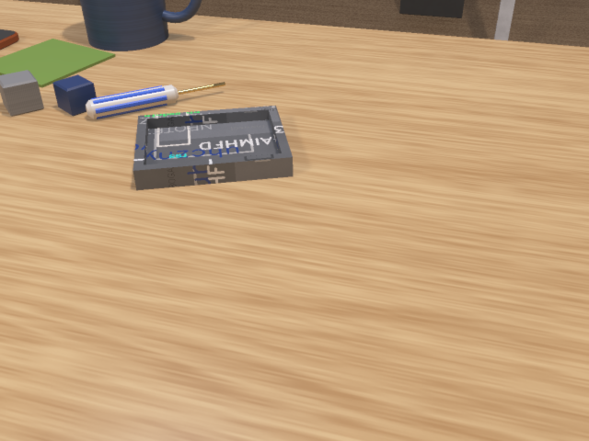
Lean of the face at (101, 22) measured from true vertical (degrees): 1
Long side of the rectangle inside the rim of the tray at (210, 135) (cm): 9
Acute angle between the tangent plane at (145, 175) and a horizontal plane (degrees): 90
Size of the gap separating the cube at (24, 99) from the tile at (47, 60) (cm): 2
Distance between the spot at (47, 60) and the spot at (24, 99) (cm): 11
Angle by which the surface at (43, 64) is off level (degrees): 0
